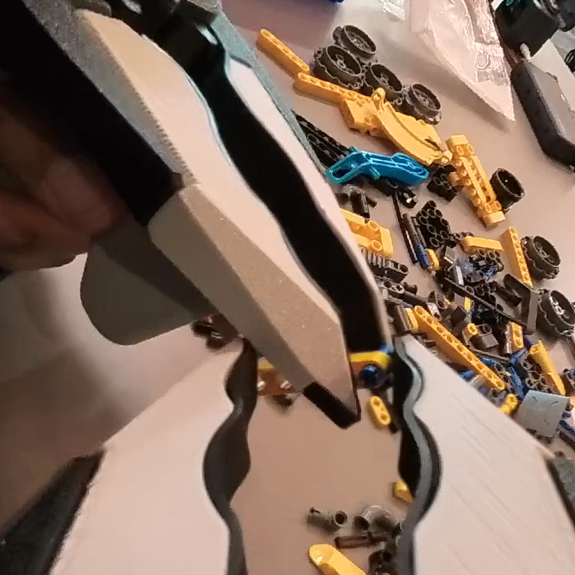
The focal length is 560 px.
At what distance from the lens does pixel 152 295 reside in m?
0.146

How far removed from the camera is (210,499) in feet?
0.270

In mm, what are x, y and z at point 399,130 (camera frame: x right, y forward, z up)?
(83, 427, 106)

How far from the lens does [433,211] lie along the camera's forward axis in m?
0.392

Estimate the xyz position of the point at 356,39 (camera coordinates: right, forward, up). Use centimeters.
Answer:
(5.7, 47.8, 18.4)

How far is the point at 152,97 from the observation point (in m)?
0.128

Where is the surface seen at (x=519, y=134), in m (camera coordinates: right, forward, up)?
(0.234, 0.583, 0.145)

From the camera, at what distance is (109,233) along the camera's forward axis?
0.148 meters

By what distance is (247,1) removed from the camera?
45.2 cm

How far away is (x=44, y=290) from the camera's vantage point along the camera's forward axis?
22.9cm

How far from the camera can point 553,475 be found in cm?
8.3

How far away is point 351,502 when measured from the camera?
0.230 meters
